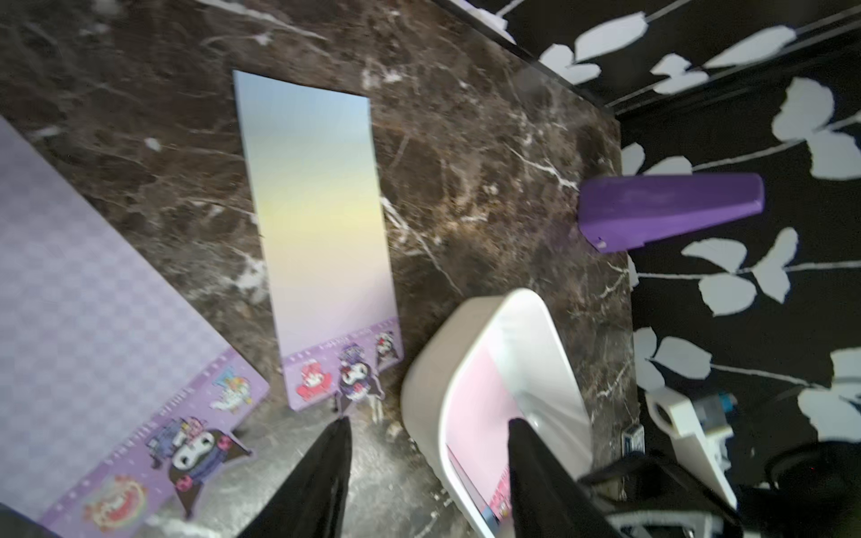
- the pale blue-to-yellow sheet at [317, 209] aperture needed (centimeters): 9.3
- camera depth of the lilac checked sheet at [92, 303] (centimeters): 14.6
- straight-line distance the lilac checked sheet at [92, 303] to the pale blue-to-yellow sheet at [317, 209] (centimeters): 12.4
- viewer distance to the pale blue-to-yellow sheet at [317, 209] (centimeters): 21.8
